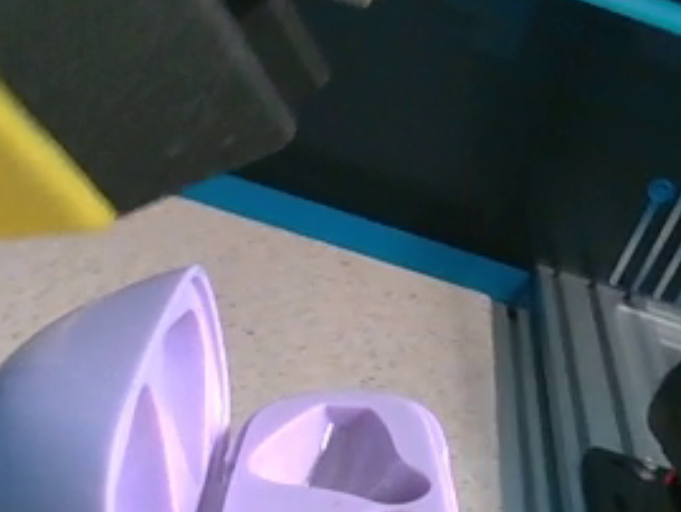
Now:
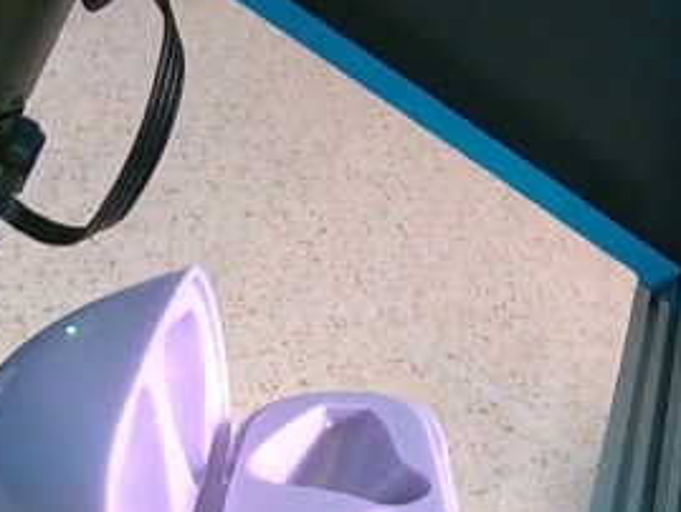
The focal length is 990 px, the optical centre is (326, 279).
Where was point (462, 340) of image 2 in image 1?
hidden
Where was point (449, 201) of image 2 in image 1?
[290, 286]
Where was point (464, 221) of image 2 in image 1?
[310, 302]
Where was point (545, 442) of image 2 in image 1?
hidden
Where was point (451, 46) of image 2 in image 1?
hidden
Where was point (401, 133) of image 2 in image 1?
[226, 231]
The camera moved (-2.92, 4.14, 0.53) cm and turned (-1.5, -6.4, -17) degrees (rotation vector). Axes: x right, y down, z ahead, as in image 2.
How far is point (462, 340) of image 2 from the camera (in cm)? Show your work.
Match in image 1: hidden, so can't triangulate
Depth by eye ≈ 53.3 cm
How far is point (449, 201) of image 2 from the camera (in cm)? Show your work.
Match in image 1: (290, 286)
Lens distortion: small
Without the rotation = (290, 286) rotated by (1.5, 6.4, 17) degrees = (402, 266)
Shift in y = 266 − 201 = 65 px
Pixels from centre = 266 − 279 = -13 px
Depth = (focal length × move down − pixels from centre × move ahead) / shift = (990 × 4.14 − (-13) × 0.53) / 65 = (4098.6 − (-6.89)) / 65 = 4105.49 / 65 = 63.2 cm
